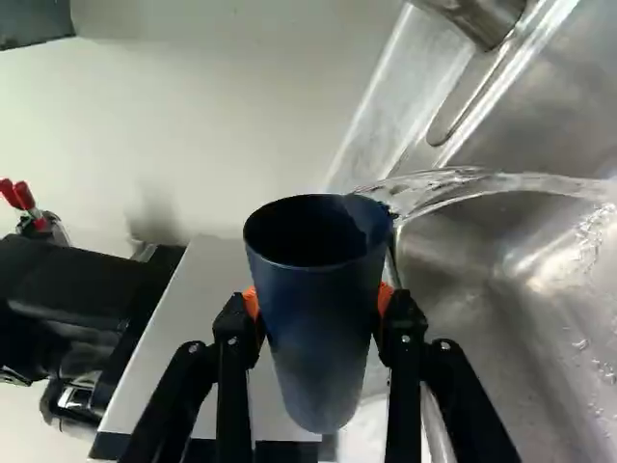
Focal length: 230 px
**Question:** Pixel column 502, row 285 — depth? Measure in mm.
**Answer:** 345 millimeters

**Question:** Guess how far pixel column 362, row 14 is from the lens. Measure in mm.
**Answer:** 306 millimeters

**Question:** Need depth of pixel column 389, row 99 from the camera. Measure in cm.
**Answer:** 35.4 centimeters

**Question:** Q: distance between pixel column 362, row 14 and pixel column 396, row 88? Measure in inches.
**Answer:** 4.1 inches

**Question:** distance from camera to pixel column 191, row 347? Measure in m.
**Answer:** 0.119 meters

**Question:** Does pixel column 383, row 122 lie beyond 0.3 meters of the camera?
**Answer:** yes

